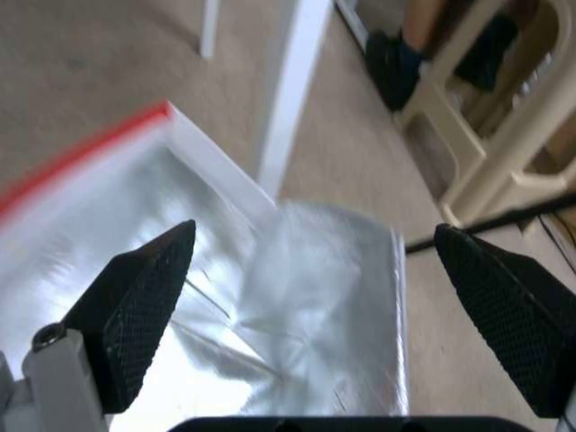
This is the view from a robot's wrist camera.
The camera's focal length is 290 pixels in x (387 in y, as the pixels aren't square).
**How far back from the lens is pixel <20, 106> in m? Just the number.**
0.495

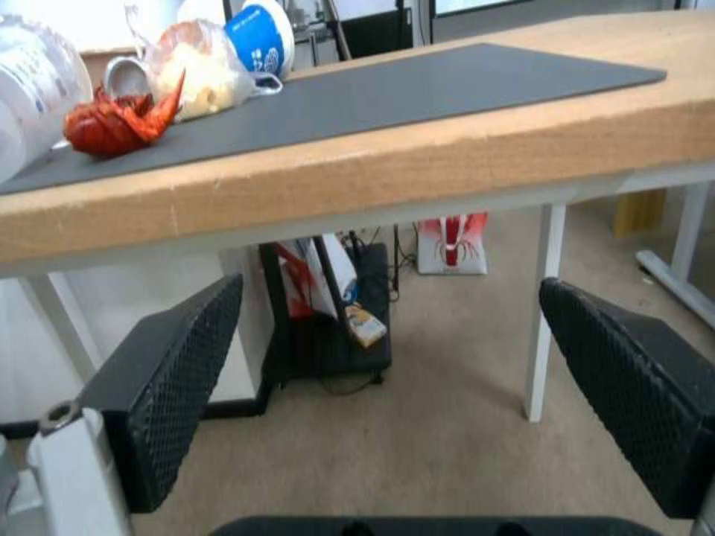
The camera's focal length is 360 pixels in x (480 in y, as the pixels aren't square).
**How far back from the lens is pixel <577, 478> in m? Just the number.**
0.813

